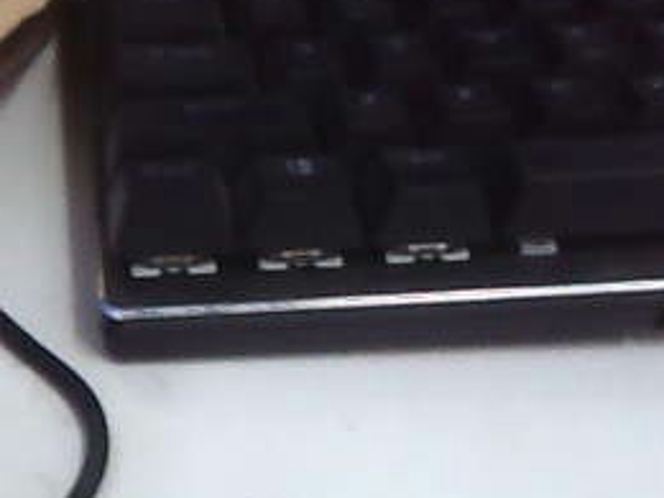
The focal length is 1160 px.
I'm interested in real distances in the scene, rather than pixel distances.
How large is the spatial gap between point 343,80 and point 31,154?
0.253 feet

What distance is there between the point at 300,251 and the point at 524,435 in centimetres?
5.2

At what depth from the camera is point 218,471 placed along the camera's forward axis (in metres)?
0.197

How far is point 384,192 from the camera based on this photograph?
21.5 centimetres

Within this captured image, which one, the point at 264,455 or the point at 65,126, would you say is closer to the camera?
the point at 264,455

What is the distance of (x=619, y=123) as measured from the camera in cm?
23.2

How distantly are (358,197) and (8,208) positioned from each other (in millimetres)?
82

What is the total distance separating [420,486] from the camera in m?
0.200

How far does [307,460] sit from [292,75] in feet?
0.261

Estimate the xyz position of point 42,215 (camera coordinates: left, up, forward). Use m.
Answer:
(0.063, 0.008, 0.248)

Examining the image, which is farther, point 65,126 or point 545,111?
point 65,126

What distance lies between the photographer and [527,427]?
21.4 cm

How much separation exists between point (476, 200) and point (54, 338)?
83 mm

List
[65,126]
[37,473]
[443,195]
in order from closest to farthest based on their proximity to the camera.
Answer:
[37,473] < [443,195] < [65,126]

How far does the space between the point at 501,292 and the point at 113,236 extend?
0.237 ft

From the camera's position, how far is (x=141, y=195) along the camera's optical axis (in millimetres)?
210

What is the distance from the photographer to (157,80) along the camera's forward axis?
233mm

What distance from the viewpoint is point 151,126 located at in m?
0.222

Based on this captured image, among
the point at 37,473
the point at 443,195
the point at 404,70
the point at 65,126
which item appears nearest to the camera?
the point at 37,473

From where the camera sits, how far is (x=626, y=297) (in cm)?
22.4

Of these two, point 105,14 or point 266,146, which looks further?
point 105,14

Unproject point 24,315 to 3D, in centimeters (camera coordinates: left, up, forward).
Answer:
(6.0, -1.3, 22.3)

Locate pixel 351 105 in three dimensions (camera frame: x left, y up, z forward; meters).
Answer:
(-0.003, 0.027, 0.229)
